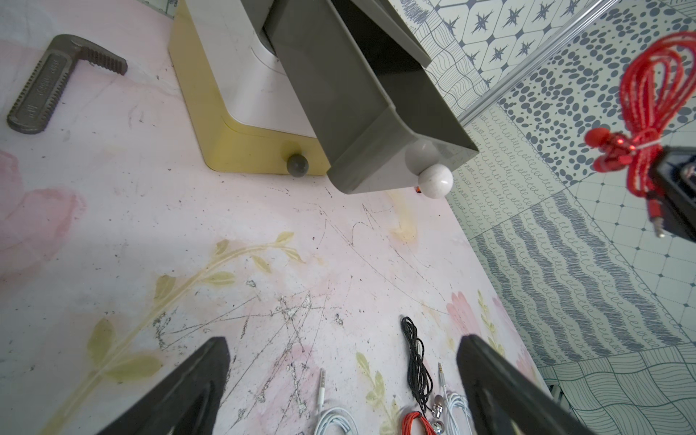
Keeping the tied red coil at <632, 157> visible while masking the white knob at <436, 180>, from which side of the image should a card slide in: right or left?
Left.

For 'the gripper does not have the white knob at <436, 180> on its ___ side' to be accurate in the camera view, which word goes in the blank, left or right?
Left.

